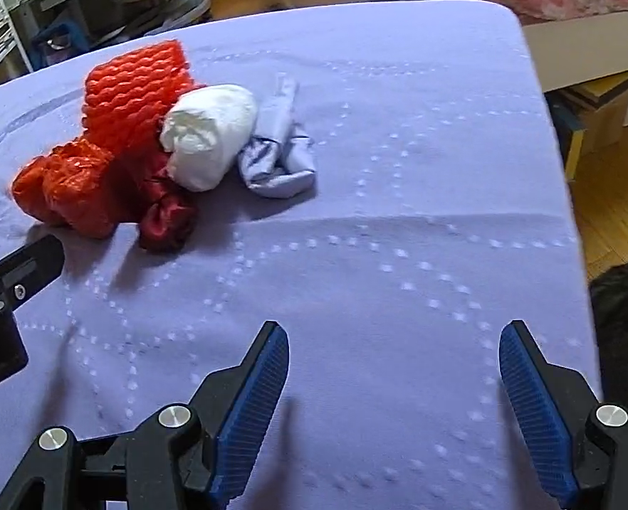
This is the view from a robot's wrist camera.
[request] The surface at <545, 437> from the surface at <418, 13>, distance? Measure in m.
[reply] about 0.314 meters
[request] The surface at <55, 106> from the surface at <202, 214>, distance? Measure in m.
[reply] about 0.274 meters
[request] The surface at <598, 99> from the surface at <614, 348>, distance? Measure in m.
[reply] about 0.766 meters
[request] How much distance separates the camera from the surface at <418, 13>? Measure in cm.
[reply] about 29.2 centimeters
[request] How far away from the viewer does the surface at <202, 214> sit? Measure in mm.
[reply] about 197 millimeters
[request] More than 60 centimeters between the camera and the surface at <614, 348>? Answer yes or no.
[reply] no
